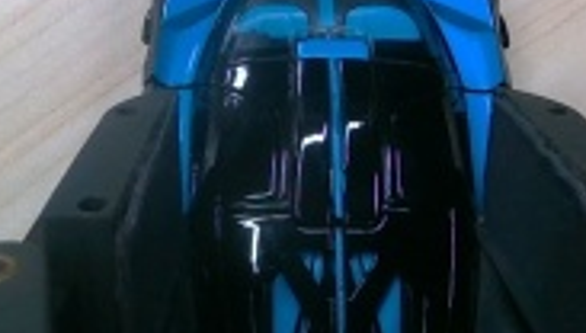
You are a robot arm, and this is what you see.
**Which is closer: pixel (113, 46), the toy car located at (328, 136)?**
toy car located at (328, 136)

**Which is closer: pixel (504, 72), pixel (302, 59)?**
pixel (302, 59)

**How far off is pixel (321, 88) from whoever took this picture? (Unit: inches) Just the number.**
3.6

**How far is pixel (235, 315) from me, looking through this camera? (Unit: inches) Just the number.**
3.3

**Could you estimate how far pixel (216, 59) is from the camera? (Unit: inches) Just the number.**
4.1

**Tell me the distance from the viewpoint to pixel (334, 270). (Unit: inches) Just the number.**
3.3

